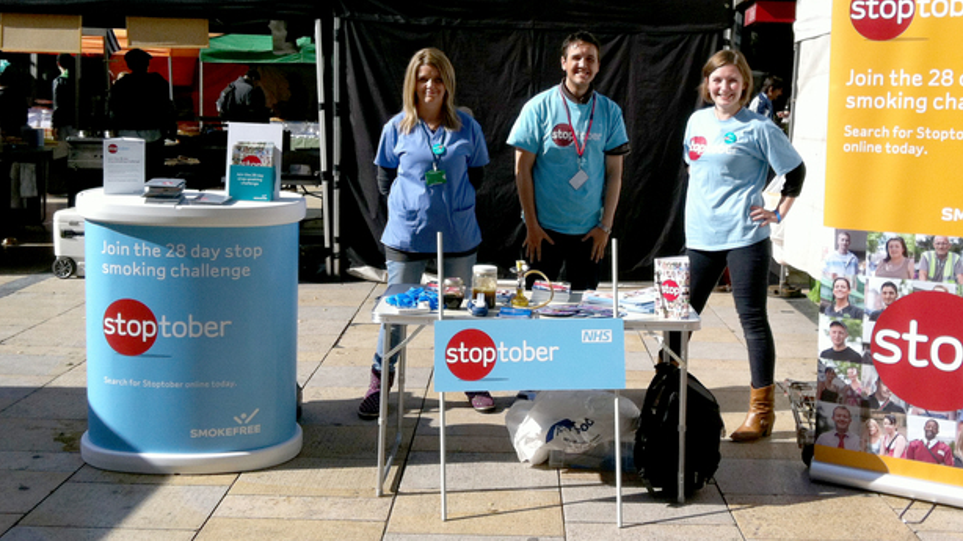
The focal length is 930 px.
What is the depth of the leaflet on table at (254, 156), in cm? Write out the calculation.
Opposite edges: (254, 122), (255, 200)
Physical size ≈ 31.3 cm
Apparent size = √((255 - 254)² + (200 - 122)²) = 78 px
Depth = focal length · physical size / apparent size = 930 · 31.3 / 78 = 373.2 cm
